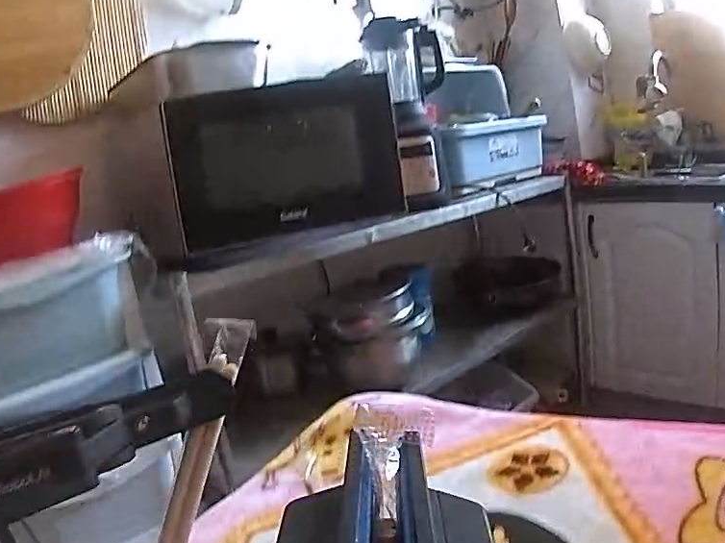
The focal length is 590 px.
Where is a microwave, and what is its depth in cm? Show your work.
Location: (241, 164)
Endpoints: (241, 88), (278, 235)
Size in the image = √((278 − 241)² + (235 − 88)²) = 152 px
Real size ≈ 25.0 cm
Depth = focal length × real size / size in the image = 590 × 25.0 / 152 = 97.0 cm
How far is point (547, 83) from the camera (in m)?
1.835
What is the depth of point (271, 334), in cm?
131.0
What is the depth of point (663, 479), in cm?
53.8
